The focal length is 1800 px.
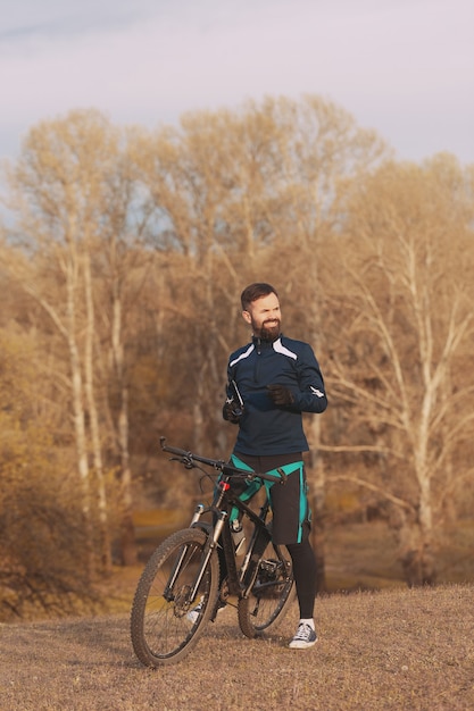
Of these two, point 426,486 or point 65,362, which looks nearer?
point 426,486

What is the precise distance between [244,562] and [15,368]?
136ft

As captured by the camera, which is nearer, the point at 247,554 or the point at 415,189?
the point at 247,554

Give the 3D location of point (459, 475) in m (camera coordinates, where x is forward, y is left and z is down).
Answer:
(53.93, -6.67, 3.59)

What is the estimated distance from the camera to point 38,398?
58155mm

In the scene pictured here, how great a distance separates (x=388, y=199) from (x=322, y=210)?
10523 millimetres

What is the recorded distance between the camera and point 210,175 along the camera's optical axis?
75.2 m

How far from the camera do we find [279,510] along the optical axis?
37.4 ft

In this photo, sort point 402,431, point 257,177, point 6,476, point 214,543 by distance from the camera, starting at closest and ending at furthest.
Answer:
1. point 214,543
2. point 6,476
3. point 402,431
4. point 257,177

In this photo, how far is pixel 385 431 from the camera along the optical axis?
60.8 meters

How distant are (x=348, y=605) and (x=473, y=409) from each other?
130 ft

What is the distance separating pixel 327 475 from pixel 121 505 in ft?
24.7

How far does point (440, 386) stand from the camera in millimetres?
57506

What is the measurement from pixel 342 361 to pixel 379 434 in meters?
2.72

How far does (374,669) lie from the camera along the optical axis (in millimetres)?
10162

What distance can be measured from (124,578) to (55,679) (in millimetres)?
56328

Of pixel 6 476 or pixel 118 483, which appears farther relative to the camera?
pixel 118 483

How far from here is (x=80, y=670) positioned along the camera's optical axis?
11.5 m

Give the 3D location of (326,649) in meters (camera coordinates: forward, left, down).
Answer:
(11.51, -0.57, 1.88)

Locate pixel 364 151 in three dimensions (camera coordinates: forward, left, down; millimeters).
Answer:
(68782, -4864, -7795)

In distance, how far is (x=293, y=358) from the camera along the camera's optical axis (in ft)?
37.4

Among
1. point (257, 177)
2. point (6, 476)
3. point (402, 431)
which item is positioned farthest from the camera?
point (257, 177)

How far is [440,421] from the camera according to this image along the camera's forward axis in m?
55.3
